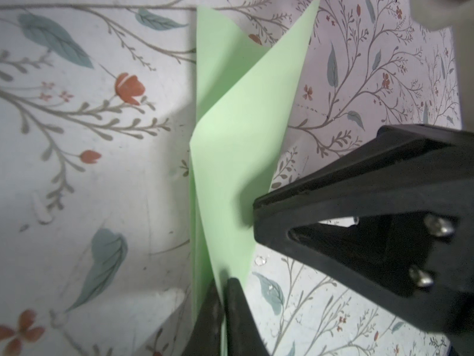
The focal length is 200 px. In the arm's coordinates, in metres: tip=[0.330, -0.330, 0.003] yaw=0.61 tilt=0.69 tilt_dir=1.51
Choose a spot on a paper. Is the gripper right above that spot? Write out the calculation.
Paper: at (233, 119)
Where the gripper would land: (218, 285)
Error right in the image ≈ 0.008 m
Error up in the image ≈ 0.079 m
Image right, in the arm's axes = (cos(yaw), sin(yaw)) = (cos(0.61), sin(0.61)) = (0.820, 0.573)
Image up, in the arm's axes = (-sin(yaw), cos(yaw)) = (-0.573, 0.820)
Move = error right × image right + error up × image up = 0.008 × (0.820, 0.573) + 0.079 × (-0.573, 0.820) = (-0.039, 0.069) m
Goal = tip + move = (0.330, -0.330) + (-0.039, 0.069) = (0.291, -0.261) m
Length of the move = √((-0.039)² + 0.069²) = 0.079 m
Lined up (within 0.02 m)? 0.079 ≥ 0.02, so no
